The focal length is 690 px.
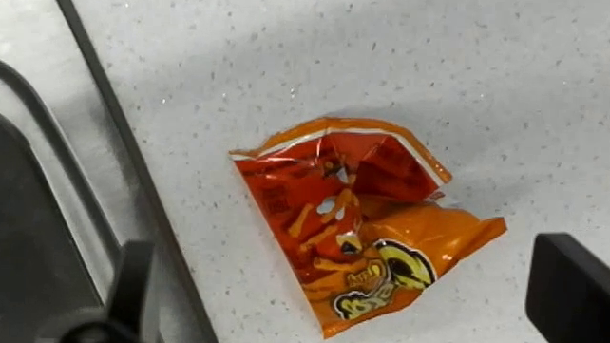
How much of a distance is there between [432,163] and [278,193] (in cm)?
7.6

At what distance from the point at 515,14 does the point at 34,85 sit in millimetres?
247

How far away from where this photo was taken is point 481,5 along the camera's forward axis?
1.222 ft

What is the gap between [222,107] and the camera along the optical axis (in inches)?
13.84

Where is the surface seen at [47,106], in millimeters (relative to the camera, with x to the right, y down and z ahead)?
(-126, -32, 326)

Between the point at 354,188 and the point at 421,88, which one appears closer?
the point at 354,188

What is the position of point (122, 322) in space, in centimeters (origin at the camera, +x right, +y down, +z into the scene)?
(-3.2, 2.7, 11.9)

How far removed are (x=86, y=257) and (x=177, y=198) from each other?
59 millimetres

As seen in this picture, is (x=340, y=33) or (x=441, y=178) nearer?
(x=441, y=178)

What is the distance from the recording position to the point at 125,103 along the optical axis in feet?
1.108

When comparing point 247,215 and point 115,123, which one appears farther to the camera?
point 247,215

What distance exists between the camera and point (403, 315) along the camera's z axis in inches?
16.44

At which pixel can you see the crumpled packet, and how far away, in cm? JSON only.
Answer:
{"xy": [357, 232], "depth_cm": 34.4}

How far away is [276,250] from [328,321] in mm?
48

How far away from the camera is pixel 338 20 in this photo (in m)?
0.354

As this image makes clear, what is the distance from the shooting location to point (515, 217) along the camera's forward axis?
41.7 cm

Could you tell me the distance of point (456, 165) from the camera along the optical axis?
0.397m

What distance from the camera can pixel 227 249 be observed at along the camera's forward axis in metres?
0.376
